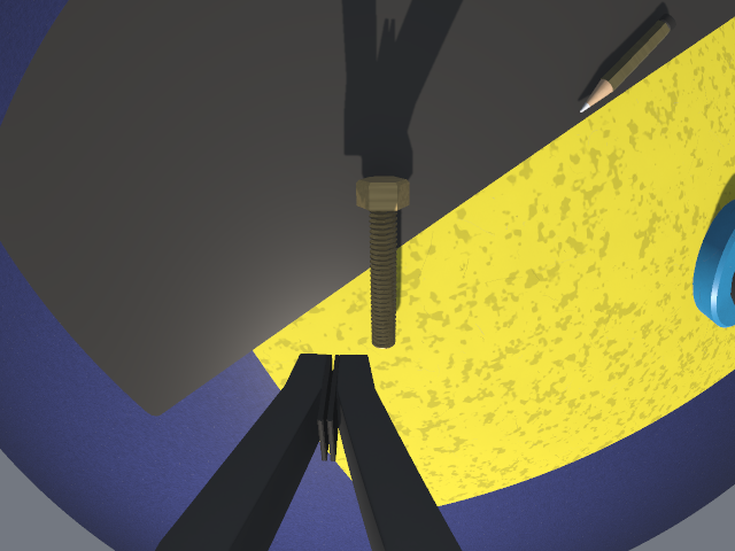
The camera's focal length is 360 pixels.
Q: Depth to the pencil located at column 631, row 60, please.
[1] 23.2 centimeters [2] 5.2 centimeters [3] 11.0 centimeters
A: 3
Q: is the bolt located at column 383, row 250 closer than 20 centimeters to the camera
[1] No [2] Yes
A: 2
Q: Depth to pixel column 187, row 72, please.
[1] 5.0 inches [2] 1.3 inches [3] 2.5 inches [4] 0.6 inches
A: 1
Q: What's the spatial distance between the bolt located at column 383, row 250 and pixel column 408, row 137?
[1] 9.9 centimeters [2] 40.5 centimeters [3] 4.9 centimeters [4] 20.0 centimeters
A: 3
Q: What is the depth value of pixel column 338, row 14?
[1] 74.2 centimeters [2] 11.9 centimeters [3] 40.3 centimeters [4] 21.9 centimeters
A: 2
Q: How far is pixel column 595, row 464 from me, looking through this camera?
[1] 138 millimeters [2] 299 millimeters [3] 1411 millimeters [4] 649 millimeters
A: 3
